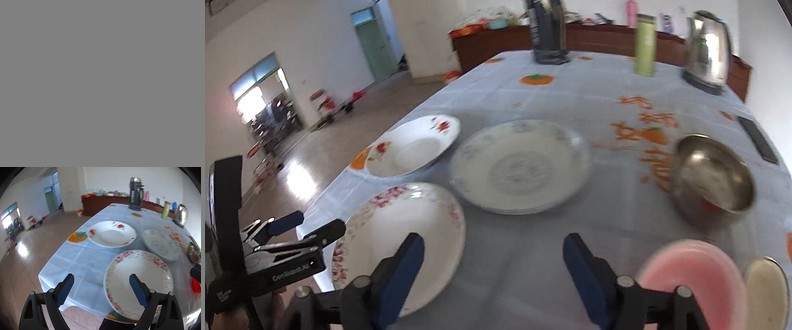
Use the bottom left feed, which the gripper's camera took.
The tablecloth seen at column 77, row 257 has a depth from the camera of 23 cm.
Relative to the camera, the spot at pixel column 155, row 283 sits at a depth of 15 cm.
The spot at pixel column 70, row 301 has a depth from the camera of 15 cm.
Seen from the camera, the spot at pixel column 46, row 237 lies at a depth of 197 cm.
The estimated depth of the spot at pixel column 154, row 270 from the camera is 17 cm.
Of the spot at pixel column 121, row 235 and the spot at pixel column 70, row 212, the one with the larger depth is the spot at pixel column 70, row 212.
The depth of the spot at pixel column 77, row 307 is 79 cm.
